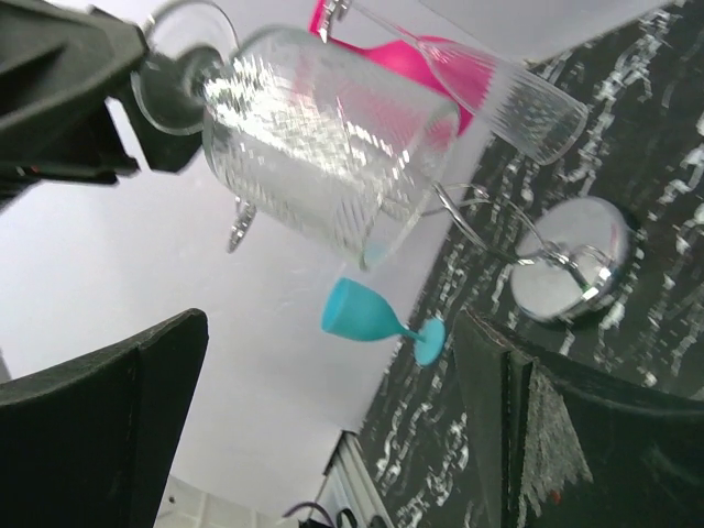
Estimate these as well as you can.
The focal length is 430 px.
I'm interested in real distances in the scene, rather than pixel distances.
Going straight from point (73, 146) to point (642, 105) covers 52.7 centimeters.
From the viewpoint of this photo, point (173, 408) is 11.7 centimeters away.
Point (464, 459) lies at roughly 49.6 centimeters from the camera.
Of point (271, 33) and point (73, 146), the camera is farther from point (73, 146).
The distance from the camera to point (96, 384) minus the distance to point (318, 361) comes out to -69.1 centimeters.
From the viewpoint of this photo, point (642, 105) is 46.0 centimeters away.
